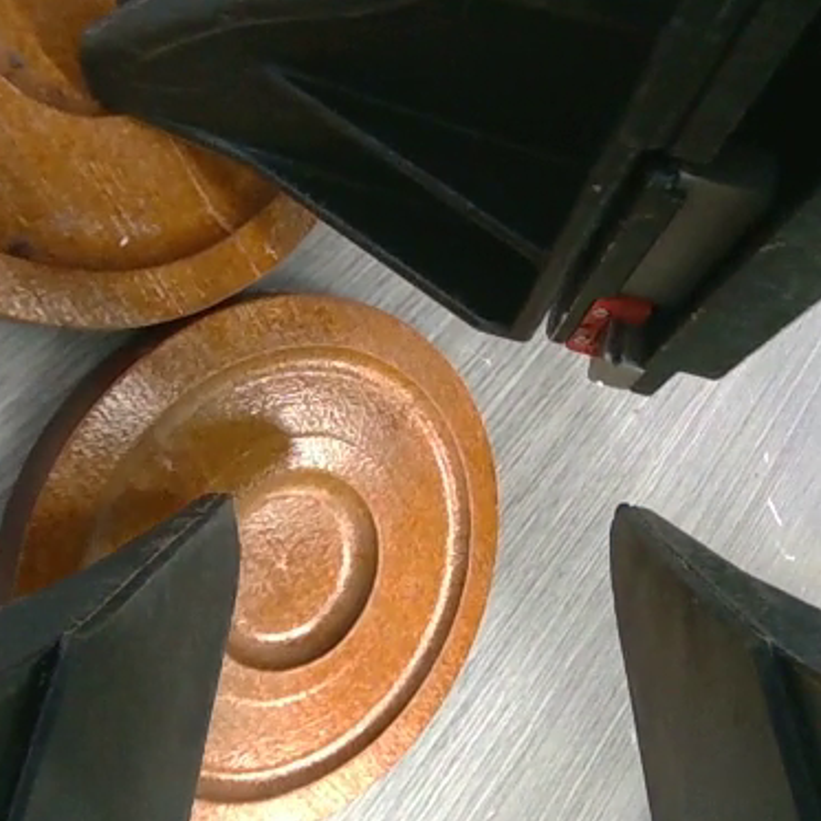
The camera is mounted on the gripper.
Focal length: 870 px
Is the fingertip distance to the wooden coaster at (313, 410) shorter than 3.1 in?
Yes.
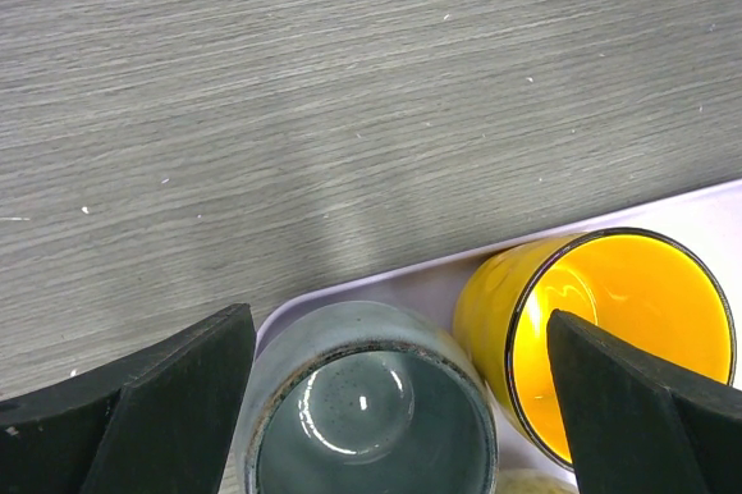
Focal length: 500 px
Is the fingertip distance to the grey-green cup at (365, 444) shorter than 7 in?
Yes.
